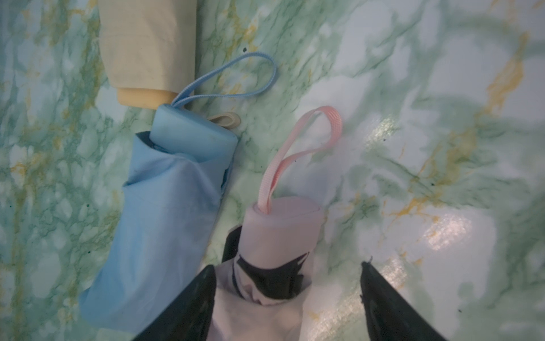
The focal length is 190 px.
Distance, the surface at (462,99) to the pink umbrella at pixel (281,233)? -> approximately 0.121 m
Seen from the camera, which is farther off, the pink umbrella at pixel (281,233) or the beige sleeve at pixel (147,43)? -> the beige sleeve
Check the photo: how much farther is the surface at (245,97) than the surface at (454,64)? -> approximately 0.037 m
Give an estimate of the distance between the surface at (278,84) and the beige sleeve at pixel (147,43). -> approximately 0.088 m
Please compute the straight-line distance between the surface at (245,97) and the surface at (454,64). -> approximately 0.130 m
Looking at this photo, what's the depth of the surface at (462,99)? -> approximately 0.106 m
camera to the surface at (253,31) distance pls -> approximately 0.139 m
